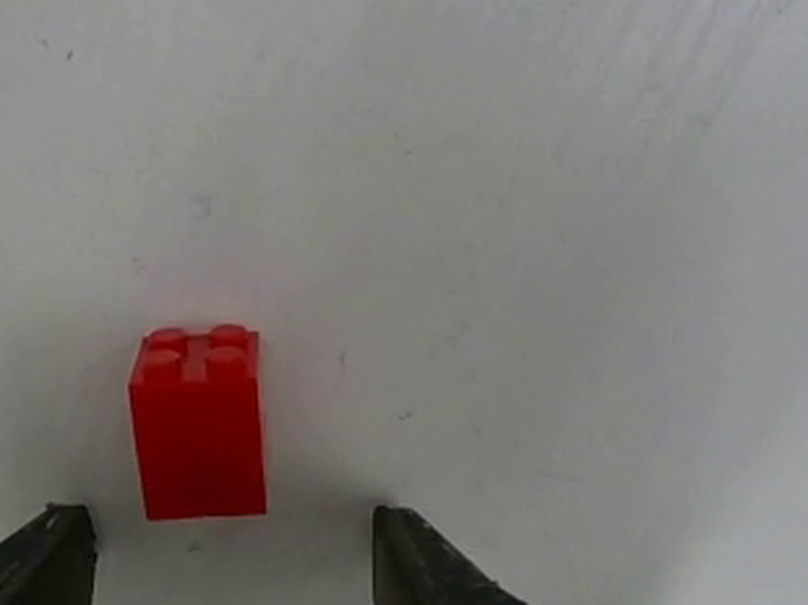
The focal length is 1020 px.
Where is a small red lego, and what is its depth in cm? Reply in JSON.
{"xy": [202, 423], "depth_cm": 12.7}
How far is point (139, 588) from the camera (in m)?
0.156
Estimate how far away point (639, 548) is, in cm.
15.1
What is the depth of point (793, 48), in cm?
11.9
